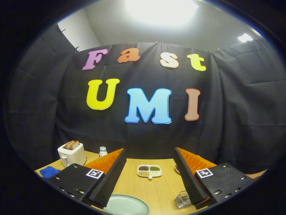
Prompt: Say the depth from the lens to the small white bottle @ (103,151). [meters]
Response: 0.476 m

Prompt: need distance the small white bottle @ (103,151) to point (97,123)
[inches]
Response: 11.3 in

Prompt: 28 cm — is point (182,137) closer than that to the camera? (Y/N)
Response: N

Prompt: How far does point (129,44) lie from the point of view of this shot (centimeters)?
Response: 68.2 cm

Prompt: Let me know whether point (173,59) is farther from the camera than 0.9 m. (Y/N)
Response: N

